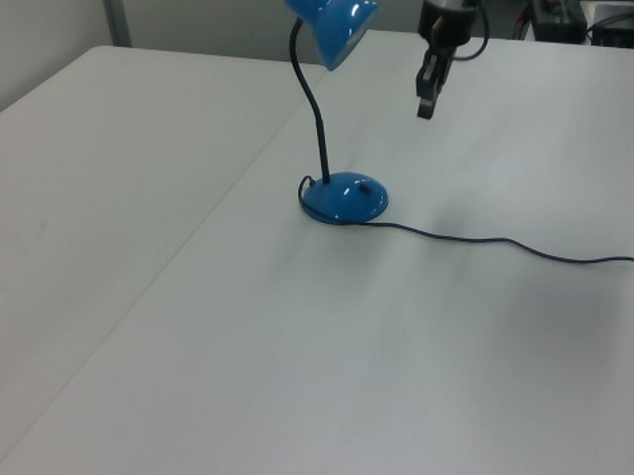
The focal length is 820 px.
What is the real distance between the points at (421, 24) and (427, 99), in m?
0.115
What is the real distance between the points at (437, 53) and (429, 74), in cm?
3.0
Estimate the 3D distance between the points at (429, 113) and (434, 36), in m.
0.130
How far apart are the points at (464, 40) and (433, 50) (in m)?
0.043
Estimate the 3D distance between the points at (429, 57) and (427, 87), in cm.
4.2
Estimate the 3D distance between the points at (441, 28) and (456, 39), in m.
0.026
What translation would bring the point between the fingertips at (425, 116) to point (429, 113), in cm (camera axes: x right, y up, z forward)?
0.3, 0.1, -1.8
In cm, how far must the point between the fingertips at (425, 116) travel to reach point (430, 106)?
2.8
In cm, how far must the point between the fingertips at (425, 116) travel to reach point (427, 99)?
3.7
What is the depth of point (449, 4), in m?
1.059
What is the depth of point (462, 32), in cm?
109.3
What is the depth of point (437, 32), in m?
1.093
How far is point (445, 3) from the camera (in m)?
1.059
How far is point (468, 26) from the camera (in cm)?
109.1
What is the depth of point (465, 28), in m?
1.091
